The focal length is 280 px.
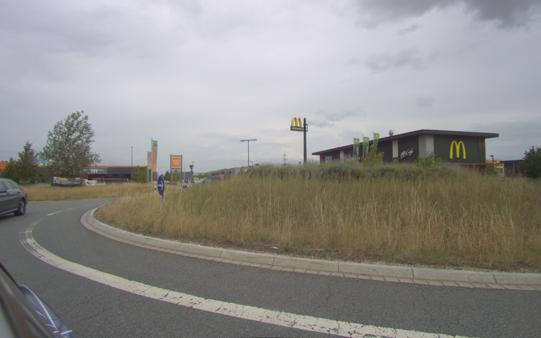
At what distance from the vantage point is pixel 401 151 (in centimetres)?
5166

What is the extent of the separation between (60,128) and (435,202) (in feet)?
146

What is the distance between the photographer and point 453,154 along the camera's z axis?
47.8 metres

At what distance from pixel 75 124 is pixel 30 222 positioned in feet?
116

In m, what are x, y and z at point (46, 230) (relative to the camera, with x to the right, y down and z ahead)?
(-5.84, 1.63, 7.48)

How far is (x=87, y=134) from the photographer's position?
3863 cm

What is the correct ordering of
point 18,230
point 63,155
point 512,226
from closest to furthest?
point 512,226
point 18,230
point 63,155

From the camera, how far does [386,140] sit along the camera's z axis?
52950 millimetres

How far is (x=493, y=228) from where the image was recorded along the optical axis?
20.4 feet

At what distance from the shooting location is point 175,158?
2337 inches

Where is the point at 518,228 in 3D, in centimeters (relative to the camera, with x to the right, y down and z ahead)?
(531, 124, 593)

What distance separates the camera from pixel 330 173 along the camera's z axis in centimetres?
1194

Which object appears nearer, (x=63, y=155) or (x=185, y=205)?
(x=185, y=205)

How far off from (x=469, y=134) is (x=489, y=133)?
428cm

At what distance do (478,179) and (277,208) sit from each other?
293 inches

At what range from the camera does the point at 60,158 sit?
120ft

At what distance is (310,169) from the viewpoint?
504 inches

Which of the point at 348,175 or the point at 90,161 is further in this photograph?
the point at 90,161

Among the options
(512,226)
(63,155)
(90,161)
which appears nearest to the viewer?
(512,226)

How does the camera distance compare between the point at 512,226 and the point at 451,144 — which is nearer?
the point at 512,226

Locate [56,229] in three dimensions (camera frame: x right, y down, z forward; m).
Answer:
(-5.66, 1.63, 7.58)

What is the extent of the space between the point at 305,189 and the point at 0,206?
10711 mm

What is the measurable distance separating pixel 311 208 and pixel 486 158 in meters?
56.3
